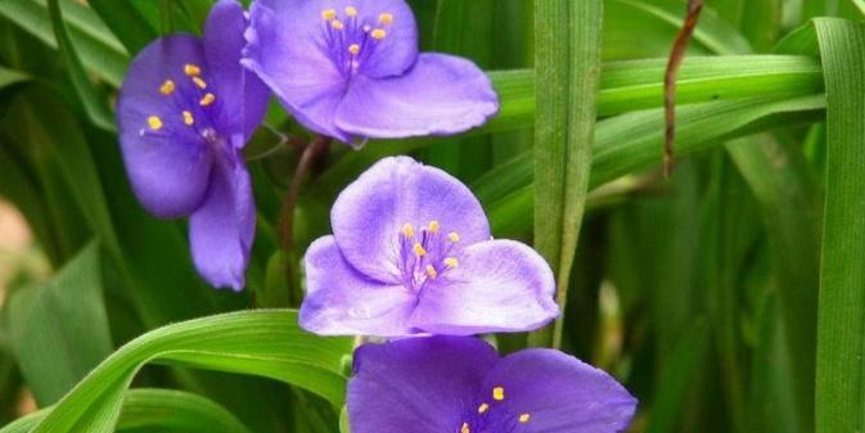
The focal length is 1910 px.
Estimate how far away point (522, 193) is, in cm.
30.7
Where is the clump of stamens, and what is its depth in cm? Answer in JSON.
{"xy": [354, 36], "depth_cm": 30.0}
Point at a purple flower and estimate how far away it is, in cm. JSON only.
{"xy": [419, 262], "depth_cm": 27.2}
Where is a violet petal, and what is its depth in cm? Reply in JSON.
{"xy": [162, 130], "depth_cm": 31.2}
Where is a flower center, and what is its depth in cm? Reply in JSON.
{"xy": [185, 107], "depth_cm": 31.2}
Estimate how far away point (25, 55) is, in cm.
36.1
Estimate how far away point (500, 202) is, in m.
0.310
